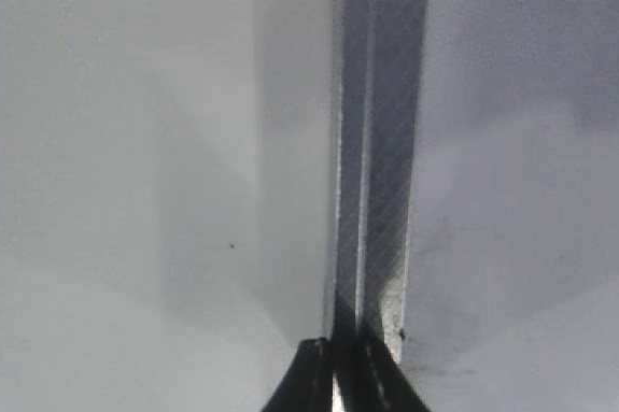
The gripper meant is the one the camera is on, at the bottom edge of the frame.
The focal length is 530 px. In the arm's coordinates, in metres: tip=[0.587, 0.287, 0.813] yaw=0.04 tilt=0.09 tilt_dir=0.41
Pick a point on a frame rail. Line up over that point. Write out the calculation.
Frame rail: pixel (382, 161)
Where the gripper would land: (341, 377)
Offset right in the picture ≈ 0.008 m
Offset up in the picture ≈ 0.052 m
Picture right, in the arm's axes = (cos(yaw), sin(yaw)) = (cos(0.04), sin(0.04)) = (0.999, 0.040)
Picture up, in the arm's axes = (-sin(yaw), cos(yaw)) = (-0.040, 0.999)
Move = offset right × picture right + offset up × picture up = 0.008 × (0.999, 0.040) + 0.052 × (-0.040, 0.999) = (0.006, 0.052) m
Target = tip + move = (0.587, 0.287) + (0.006, 0.052) = (0.593, 0.339) m
Length of the move = √(0.006² + 0.052²) = 0.052 m
Lined up before moving (within 0.02 m)? 0.052 ≥ 0.02, so no
